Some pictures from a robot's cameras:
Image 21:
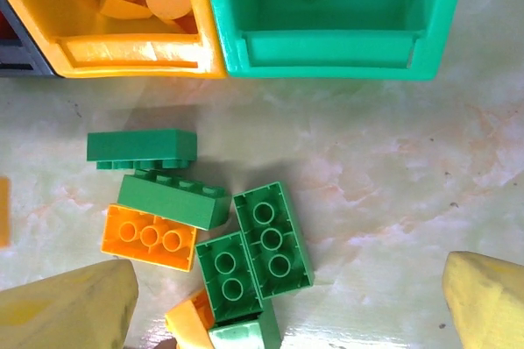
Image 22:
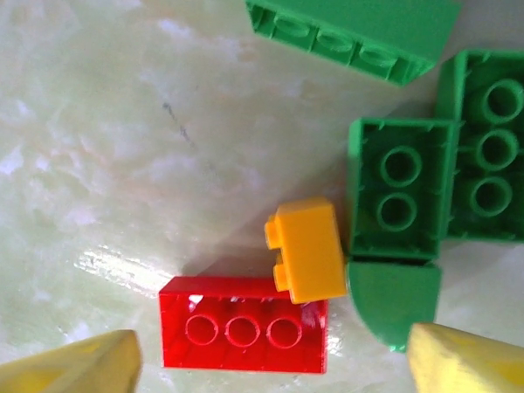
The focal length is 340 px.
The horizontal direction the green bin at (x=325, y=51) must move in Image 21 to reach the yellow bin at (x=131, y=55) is left.
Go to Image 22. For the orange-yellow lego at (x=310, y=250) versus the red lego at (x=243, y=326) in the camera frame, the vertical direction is up.
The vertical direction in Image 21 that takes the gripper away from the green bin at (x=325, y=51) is down.
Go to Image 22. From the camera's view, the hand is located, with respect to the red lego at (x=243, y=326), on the right.
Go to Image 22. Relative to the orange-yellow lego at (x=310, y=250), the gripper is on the left.
